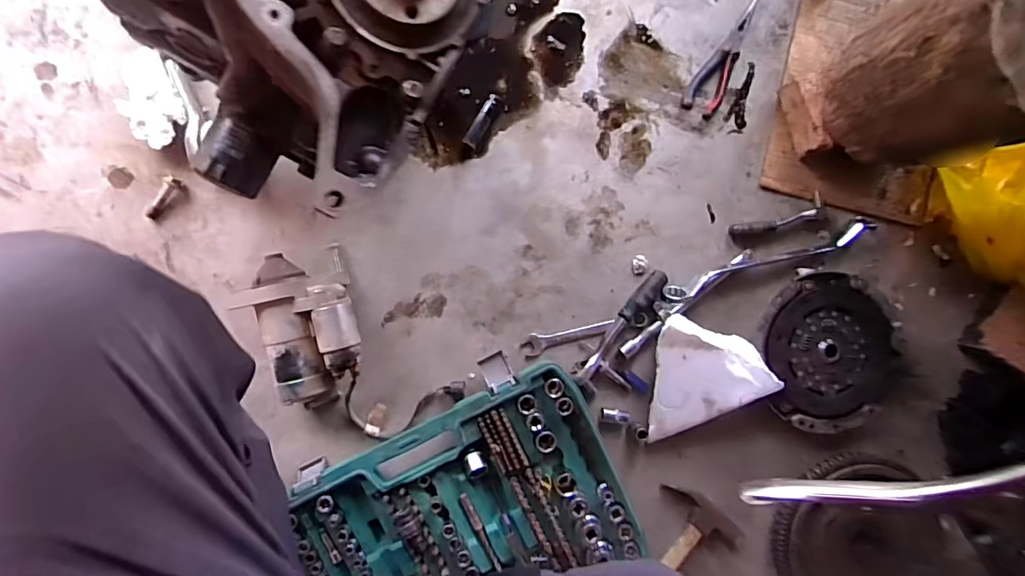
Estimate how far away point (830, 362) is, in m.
0.767
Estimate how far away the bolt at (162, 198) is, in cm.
68.8
